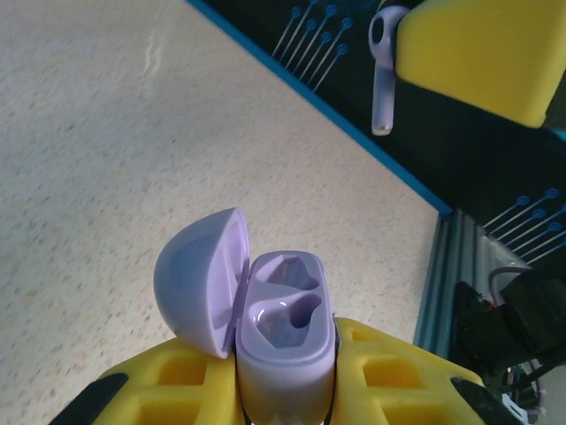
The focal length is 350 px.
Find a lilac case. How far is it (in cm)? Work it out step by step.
Location: (270, 309)
Opposite edges: (186, 227), (331, 391)
Size in pixels = √((331 - 186)² + (391 - 227)²) = 219 px
Physical size ≈ 4.6 cm
Depth = focal length · physical size / size in pixels = 350 · 4.6 / 219 = 7.4 cm
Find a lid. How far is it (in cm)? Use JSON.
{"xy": [201, 267], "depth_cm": 6.4}
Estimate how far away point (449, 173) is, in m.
0.649
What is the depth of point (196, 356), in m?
0.068
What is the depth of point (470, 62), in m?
0.082
